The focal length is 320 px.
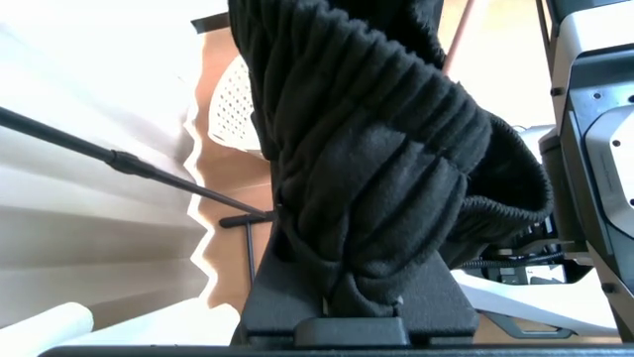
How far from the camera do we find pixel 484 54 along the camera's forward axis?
129.5 centimetres

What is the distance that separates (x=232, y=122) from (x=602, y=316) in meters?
1.248

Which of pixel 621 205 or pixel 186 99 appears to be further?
pixel 186 99

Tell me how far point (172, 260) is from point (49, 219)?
20.42 inches

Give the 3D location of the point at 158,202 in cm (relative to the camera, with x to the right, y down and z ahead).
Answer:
(-53.3, 9.1, 110.6)

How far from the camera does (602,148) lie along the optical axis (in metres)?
0.338

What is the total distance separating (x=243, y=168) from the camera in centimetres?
135.9

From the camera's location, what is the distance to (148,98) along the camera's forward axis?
1.094 m

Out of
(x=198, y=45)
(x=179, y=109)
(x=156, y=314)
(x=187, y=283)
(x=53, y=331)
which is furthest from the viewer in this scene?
(x=198, y=45)

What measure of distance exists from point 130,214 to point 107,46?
0.494 metres

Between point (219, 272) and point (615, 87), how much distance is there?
1.255m

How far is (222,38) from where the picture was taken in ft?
5.018

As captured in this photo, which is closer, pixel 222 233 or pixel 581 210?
pixel 581 210

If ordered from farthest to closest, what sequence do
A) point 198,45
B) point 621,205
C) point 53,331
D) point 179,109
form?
1. point 198,45
2. point 179,109
3. point 53,331
4. point 621,205

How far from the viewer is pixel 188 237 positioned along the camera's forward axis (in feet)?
3.962

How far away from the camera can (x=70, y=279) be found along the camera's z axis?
0.717 meters

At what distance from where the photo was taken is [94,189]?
85.2 cm

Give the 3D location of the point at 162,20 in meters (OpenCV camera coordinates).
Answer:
(-0.592, -0.612, 1.259)

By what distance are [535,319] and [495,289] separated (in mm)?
132

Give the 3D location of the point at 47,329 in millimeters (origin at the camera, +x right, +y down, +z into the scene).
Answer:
(-414, 239, 495)

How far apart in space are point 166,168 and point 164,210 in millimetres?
153

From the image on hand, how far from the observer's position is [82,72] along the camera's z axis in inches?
32.59

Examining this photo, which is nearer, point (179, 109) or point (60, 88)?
point (60, 88)
